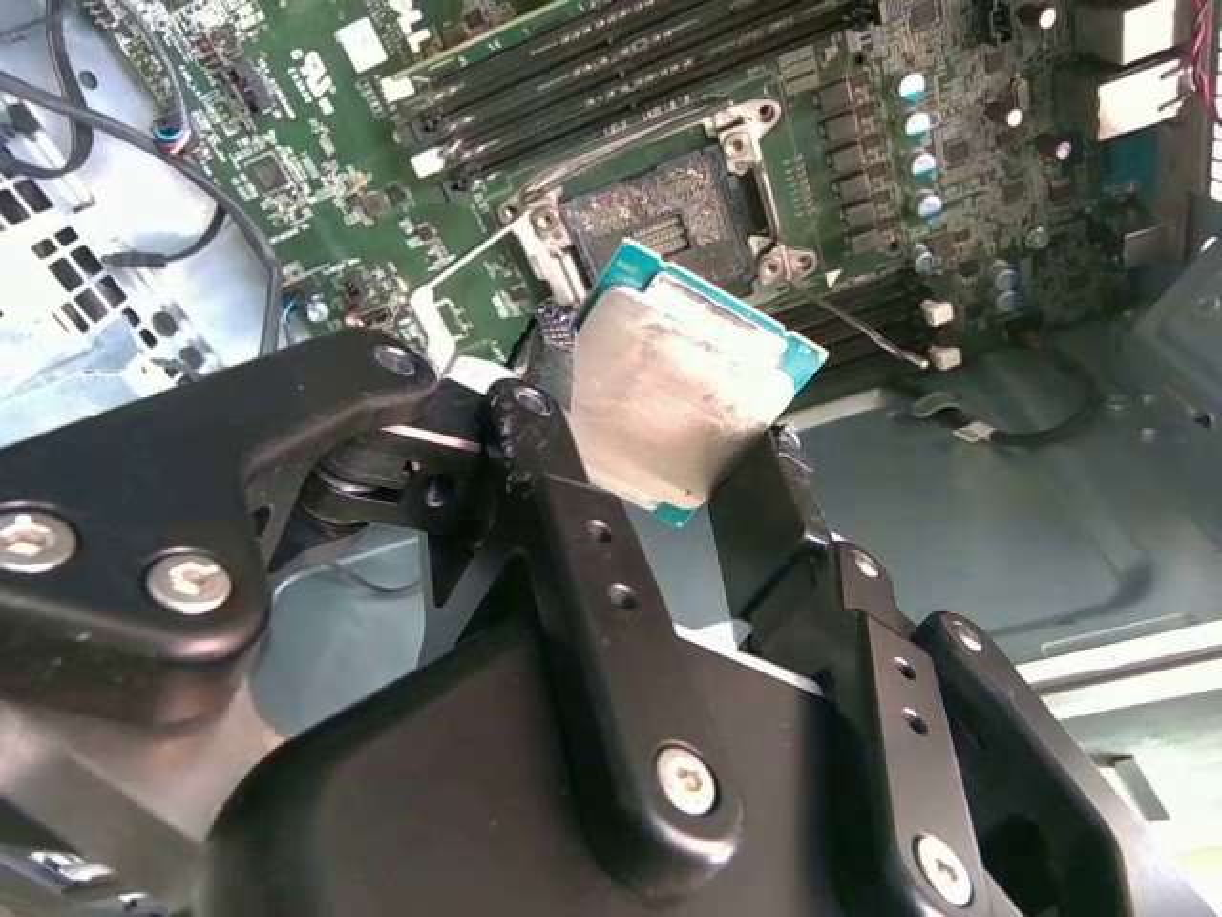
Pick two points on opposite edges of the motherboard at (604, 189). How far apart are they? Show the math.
Physical size ≈ 31.4 cm
Edge pixels: (228, 189), (1121, 189)
Apparent size = 1121 − 228 = 893 px
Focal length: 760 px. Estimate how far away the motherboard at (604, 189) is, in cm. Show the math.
Depth = focal length × physical size / apparent size = 760 × 31.4 / 893 = 26.7 cm
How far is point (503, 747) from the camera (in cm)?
6.5
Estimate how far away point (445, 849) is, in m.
0.055
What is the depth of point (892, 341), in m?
0.296
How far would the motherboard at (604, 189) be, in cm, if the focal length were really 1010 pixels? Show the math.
Depth = focal length × physical size / apparent size = 1010 × 31.4 / 893 = 35.5 cm
